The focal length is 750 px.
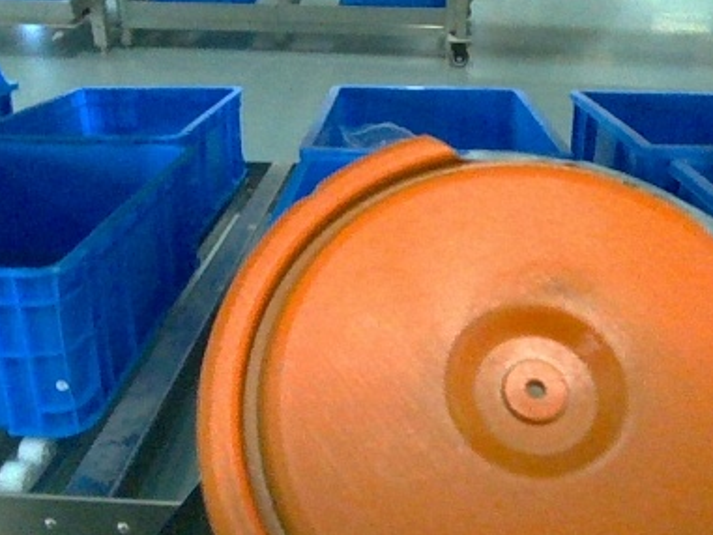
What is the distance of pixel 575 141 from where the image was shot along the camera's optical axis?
1315mm

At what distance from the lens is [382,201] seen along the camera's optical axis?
0.230 ft

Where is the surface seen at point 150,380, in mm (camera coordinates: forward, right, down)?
(726, -197, 109)

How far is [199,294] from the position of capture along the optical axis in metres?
0.902

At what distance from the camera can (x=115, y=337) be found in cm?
71.6

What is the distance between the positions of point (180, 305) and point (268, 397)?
84.0cm

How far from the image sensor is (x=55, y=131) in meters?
1.295

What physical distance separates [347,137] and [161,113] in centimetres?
41.7

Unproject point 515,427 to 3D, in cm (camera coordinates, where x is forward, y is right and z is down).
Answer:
(6.8, 1.4, 1.4)

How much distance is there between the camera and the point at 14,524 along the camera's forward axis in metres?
0.582

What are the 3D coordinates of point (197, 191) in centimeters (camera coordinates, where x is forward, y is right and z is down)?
(108.9, -22.9, -10.9)

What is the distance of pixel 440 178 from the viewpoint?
7.0cm

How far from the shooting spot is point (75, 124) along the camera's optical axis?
4.491 feet

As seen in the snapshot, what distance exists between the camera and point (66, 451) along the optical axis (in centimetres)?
67.8
